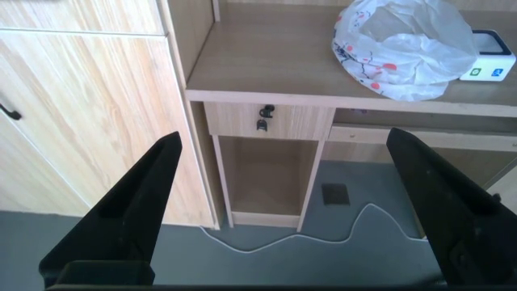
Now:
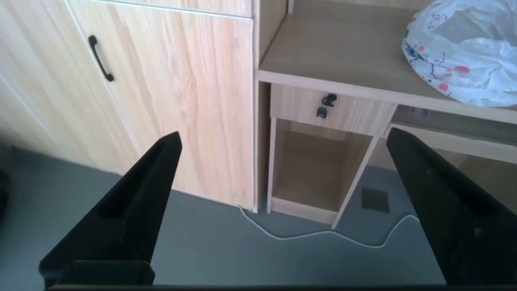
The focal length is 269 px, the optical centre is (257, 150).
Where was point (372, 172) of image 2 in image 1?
[328, 168]
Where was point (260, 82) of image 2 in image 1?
[191, 102]
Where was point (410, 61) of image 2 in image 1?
[341, 61]
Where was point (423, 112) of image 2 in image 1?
[362, 112]
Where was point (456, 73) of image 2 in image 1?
[385, 71]
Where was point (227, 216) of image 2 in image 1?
[188, 238]
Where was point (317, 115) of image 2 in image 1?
[258, 127]
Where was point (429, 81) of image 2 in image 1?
[361, 81]
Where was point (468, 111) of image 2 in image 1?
[402, 107]
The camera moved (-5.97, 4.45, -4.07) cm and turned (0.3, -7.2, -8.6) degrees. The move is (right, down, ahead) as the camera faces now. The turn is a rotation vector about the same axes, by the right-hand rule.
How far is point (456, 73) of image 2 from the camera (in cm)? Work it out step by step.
Same point in image 1: (385, 71)
Lens distortion: small
Without the rotation = (385, 71) rotated by (-0.3, 7.2, 8.6) degrees = (440, 91)
Disparity in y = 91 - 73 = 18 px
Pixels from centre = 91 - 150 = -59 px
Depth = (focal length × move down - pixels from centre × move ahead) / disparity = (269 × 4.45 - (-59) × (-4.07)) / 18 = (1197.05 - 240.13) / 18 = 956.92 / 18 = 53.2 cm
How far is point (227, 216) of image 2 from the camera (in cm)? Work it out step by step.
Same point in image 1: (188, 238)
Lens distortion: small
Without the rotation = (188, 238) rotated by (-0.3, 7.2, 8.6) degrees = (211, 229)
Disparity in x = 211 - 227 = -16 px
Pixels from centre = 211 - 257 = -46 px
Depth = (focal length × move right - pixels from centre × move ahead) / disparity = (269 × (-5.97) - (-46) × (-4.07)) / (-16) = (-1605.93 - 187.22) / (-16) = -1793.15 / (-16) = 112.1 cm
